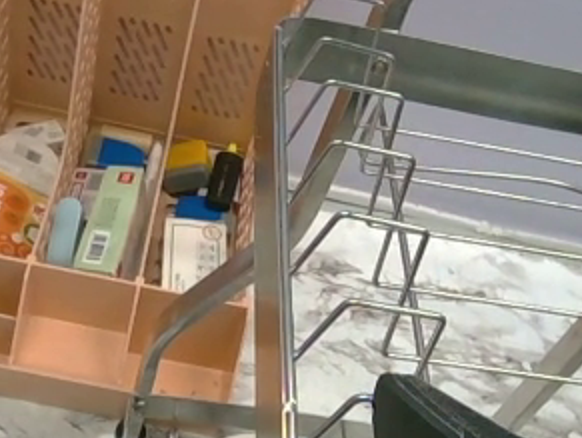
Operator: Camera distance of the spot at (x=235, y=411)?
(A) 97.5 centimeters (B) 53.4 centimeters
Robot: B
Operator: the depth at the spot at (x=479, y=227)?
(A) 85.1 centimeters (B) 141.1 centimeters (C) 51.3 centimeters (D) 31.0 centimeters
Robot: A
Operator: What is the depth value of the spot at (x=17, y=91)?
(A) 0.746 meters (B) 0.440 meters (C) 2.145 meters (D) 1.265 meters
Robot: A
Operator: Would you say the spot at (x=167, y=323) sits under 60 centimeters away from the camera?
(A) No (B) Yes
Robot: B
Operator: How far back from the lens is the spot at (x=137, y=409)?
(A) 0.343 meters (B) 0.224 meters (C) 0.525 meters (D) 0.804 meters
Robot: C
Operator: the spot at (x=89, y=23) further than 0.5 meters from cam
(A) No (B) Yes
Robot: B
